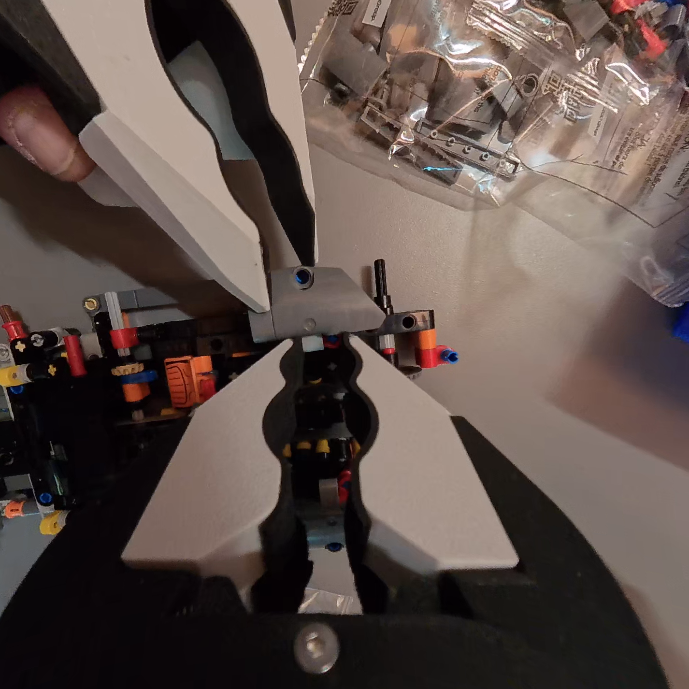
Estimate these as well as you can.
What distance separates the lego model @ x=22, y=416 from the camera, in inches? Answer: 5.8 in
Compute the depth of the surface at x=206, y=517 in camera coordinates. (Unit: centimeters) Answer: 6.6 cm
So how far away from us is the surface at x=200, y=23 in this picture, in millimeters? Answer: 112 mm
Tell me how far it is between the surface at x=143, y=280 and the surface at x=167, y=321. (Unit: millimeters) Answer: 30 mm
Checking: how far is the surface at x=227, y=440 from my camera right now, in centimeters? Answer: 8.3 cm
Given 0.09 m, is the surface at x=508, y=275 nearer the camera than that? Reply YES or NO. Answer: NO
